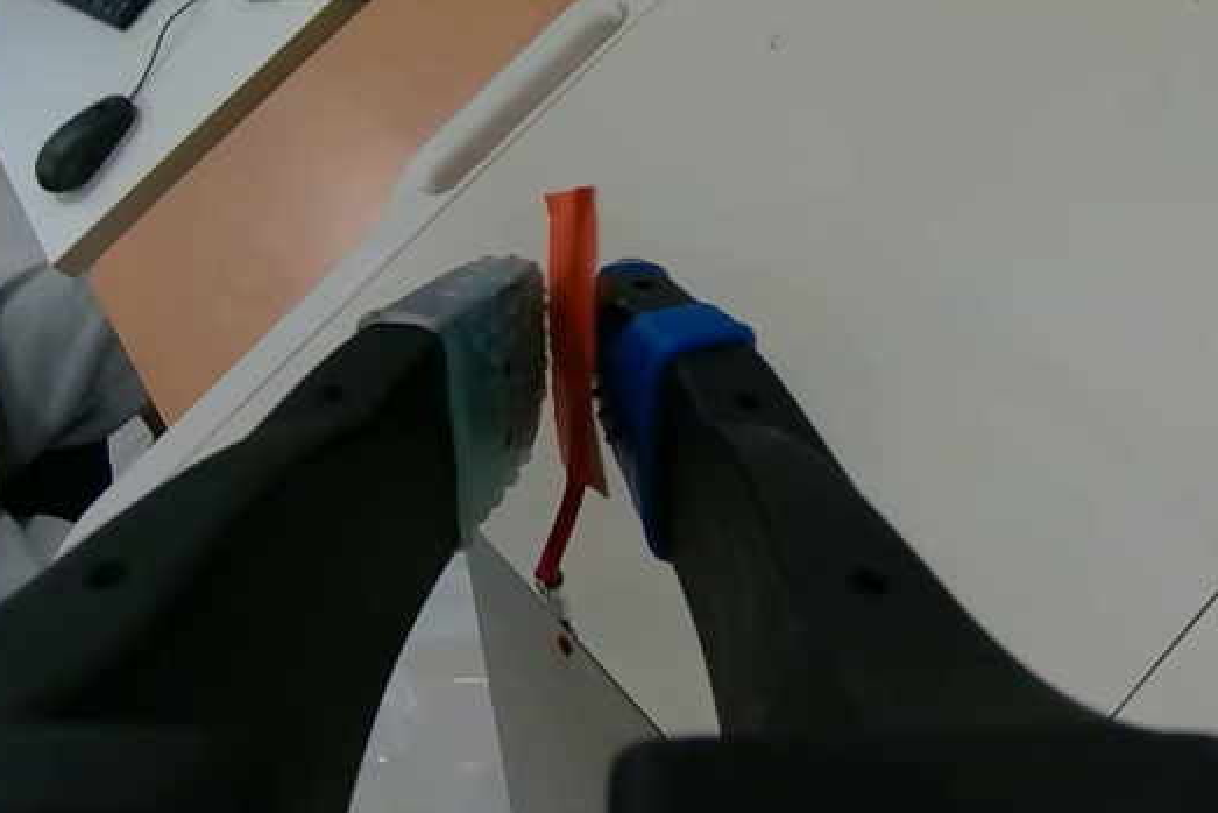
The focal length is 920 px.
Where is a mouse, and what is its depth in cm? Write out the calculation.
Position in the image: (85, 143)
Endpoints: (42, 186), (129, 99)
Size in pixels = sqrt((129 - 42)**2 + (186 - 99)**2) = 123 px
Real size ~ 10.7 cm
Depth = focal length * real size / size in pixels = 920 * 10.7 / 123 = 80.0 cm
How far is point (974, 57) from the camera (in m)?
0.28
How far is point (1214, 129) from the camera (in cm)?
24.7
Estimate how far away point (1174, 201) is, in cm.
24.2
